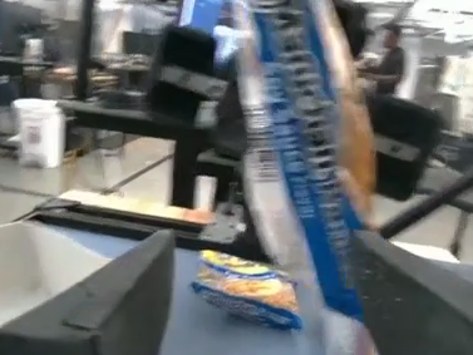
the yellow Maruchan packet seen at (241, 286) estimated length (cm) = 12
